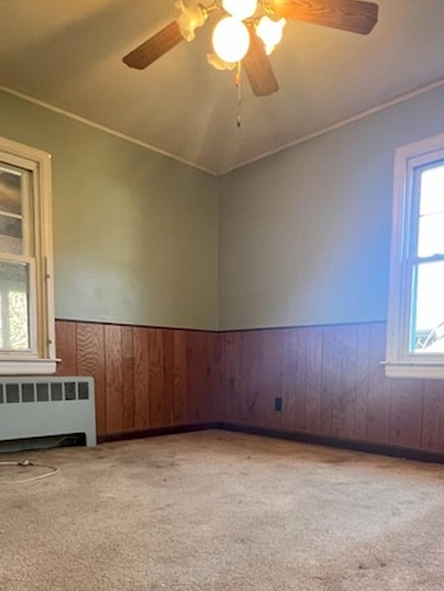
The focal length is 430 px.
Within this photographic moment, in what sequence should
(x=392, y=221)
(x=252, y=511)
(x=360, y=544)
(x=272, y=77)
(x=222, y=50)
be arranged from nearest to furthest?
(x=360, y=544), (x=252, y=511), (x=222, y=50), (x=272, y=77), (x=392, y=221)

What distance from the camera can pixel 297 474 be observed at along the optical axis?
2.21 metres

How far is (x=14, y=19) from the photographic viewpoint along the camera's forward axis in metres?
2.80

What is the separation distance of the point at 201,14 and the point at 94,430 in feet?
8.33

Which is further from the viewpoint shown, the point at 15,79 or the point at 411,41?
the point at 15,79

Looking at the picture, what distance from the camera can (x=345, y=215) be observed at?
11.2 feet

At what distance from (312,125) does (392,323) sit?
1.62 metres

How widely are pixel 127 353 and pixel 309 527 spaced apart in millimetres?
2500

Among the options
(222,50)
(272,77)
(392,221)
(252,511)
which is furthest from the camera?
(392,221)

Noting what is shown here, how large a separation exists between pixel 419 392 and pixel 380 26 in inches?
80.8

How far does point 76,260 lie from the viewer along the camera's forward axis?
138 inches

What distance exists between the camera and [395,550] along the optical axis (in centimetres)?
120

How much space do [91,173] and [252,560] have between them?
3198 millimetres

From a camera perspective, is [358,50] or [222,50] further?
[358,50]

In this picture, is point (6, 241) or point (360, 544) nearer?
point (360, 544)

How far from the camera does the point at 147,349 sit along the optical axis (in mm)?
3765

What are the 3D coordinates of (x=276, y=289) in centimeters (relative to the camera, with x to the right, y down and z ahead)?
(49, 2, 381)

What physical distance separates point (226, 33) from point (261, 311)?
2.17m

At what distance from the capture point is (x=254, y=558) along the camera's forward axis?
1.16 m

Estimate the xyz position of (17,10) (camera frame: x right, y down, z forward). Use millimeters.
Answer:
(-1021, -1348, 2735)

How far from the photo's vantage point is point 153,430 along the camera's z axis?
362 centimetres

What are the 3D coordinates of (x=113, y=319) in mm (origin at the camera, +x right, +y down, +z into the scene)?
(-863, 268, 3617)

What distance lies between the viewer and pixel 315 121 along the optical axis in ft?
11.7
